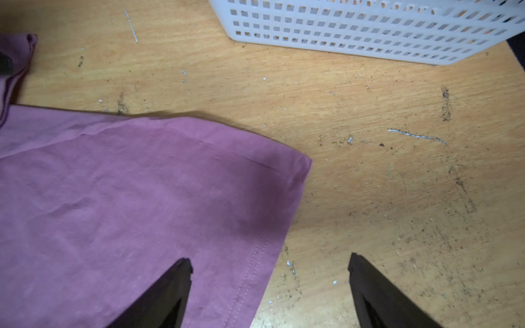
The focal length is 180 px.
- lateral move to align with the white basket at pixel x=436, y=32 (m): 0.158 right
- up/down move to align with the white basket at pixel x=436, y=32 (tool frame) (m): 0.113 up
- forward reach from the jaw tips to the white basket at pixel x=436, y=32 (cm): 14.1
